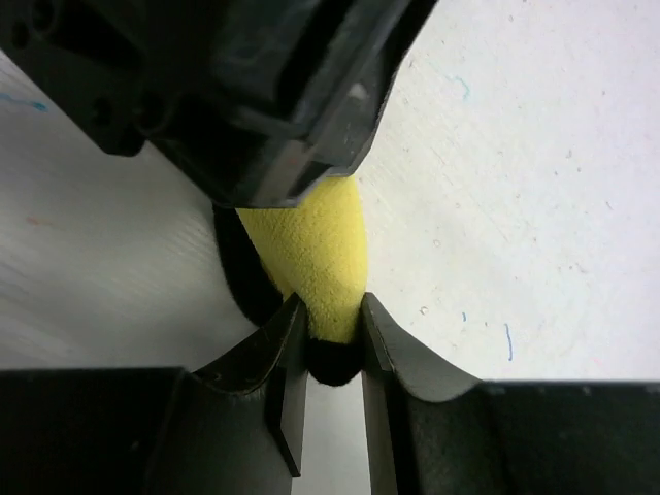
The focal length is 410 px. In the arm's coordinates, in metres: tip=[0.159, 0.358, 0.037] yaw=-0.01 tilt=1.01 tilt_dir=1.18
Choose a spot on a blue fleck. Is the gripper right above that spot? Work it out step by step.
Blue fleck: pixel (505, 324)
Where the gripper would land: (334, 302)
Error right in the picture ≈ 0.138 m
Error up in the picture ≈ -0.022 m
Picture right, in the arm's axes = (cos(yaw), sin(yaw)) = (cos(-0.01), sin(-0.01)) = (1.000, -0.010)
Picture up, in the arm's axes = (-sin(yaw), cos(yaw)) = (0.010, 1.000)
Move = error right × picture right + error up × picture up = 0.138 × (1.000, -0.010) + (-0.022) × (0.010, 1.000) = (0.138, -0.023) m
New position = tip + move = (0.159, 0.358) + (0.138, -0.023) = (0.297, 0.335) m
Distance to move = √(0.138² + (-0.023)²) = 0.140 m
Lined up (within 0.02 m)? 0.140 ≥ 0.02, so no
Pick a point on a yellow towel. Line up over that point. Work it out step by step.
Yellow towel: pixel (310, 244)
Where the gripper would land: (334, 302)
Error right in the picture ≈ -0.017 m
Error up in the picture ≈ 0.021 m
Picture right, in the arm's axes = (cos(yaw), sin(yaw)) = (cos(-0.01), sin(-0.01)) = (1.000, -0.010)
Picture up, in the arm's axes = (-sin(yaw), cos(yaw)) = (0.010, 1.000)
Move = error right × picture right + error up × picture up = -0.017 × (1.000, -0.010) + 0.021 × (0.010, 1.000) = (-0.017, 0.021) m
New position = tip + move = (0.159, 0.358) + (-0.017, 0.021) = (0.142, 0.379) m
Distance to move = √((-0.017)² + 0.021²) = 0.027 m
Lined up before moving (within 0.02 m)? 0.027 ≥ 0.02, so no
